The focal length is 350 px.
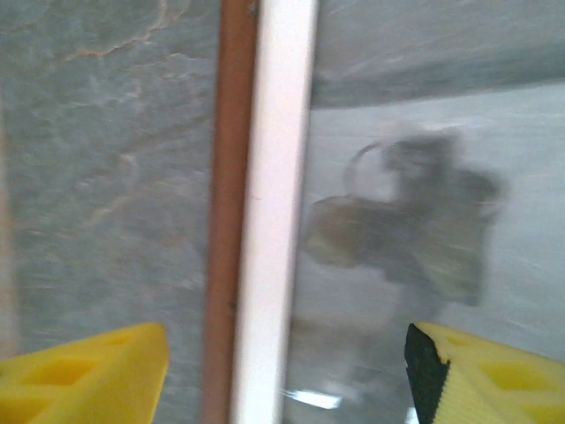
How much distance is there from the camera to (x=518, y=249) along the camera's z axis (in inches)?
5.17

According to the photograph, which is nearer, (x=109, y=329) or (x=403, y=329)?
(x=403, y=329)

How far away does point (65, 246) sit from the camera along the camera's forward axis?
0.780ft

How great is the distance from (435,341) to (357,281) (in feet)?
0.267

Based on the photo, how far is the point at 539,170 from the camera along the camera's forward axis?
0.125m

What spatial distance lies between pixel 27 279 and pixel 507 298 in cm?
30.8

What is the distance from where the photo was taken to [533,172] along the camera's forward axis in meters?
0.126

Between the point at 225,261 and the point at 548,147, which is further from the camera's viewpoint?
the point at 225,261

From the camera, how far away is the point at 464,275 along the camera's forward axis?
0.140m

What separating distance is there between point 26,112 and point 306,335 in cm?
23.6

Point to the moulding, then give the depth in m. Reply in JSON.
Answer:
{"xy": [231, 177], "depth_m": 0.170}

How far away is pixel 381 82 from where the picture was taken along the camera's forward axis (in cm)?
14.2

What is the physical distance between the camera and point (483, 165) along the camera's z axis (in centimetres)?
13.2

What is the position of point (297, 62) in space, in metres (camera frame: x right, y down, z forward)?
(0.008, -0.067, 0.154)

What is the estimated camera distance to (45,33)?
0.218 m

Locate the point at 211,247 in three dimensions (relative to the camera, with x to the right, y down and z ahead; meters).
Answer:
(-0.035, 0.018, 0.182)

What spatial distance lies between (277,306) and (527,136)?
128 millimetres

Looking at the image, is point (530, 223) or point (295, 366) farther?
point (295, 366)
